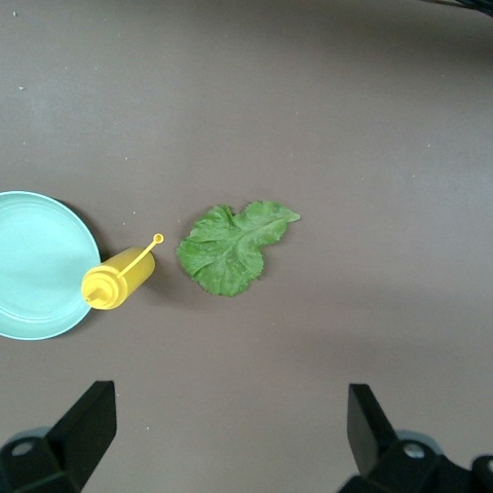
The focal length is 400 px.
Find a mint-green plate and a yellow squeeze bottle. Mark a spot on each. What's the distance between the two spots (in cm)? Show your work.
Mint-green plate: at (20, 252), depth ≈ 53.1 cm
Yellow squeeze bottle: at (109, 282), depth ≈ 39.6 cm
Gap across the image ≈ 17.5 cm
Depth gap = 53.1 − 39.6 = 13.5 cm
Straight-line distance = √(gap across the image² + depth gap²) = √(17.5² + 13.5²) = 22.1 cm
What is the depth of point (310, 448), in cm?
60.3
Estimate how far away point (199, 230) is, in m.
0.532
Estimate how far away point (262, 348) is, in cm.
57.5
